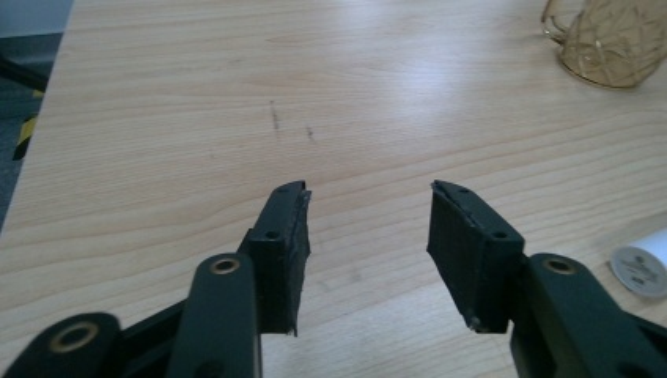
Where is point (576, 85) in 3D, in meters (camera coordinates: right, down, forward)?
(0.200, -0.085, 0.279)

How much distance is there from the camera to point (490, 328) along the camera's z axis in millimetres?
79

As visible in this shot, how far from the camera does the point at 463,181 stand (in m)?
0.213

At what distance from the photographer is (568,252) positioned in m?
0.186

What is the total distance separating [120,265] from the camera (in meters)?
0.169

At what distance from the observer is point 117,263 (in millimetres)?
170

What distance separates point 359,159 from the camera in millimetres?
219

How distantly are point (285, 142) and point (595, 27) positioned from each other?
0.249 meters

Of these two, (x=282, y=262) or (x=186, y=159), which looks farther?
(x=186, y=159)

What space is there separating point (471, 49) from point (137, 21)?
29.9 centimetres

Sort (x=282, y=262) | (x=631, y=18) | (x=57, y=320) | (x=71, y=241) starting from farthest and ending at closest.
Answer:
(x=631, y=18)
(x=71, y=241)
(x=57, y=320)
(x=282, y=262)

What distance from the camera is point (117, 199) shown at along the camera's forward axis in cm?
19.2

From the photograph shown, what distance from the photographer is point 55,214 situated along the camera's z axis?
0.184 meters

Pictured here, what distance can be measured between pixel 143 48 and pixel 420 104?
229mm

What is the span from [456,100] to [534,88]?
0.230 feet

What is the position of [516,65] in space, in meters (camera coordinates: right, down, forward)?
(0.158, -0.107, 0.292)

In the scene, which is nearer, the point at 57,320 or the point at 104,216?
the point at 57,320

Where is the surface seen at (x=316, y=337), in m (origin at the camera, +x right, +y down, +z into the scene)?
(-0.008, 0.067, 0.154)

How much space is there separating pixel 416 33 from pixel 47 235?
0.312 m

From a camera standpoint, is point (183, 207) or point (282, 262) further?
point (183, 207)

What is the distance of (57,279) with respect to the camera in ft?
0.535

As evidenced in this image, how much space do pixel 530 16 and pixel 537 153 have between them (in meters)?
0.201

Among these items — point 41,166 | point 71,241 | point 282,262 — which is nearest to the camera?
point 282,262
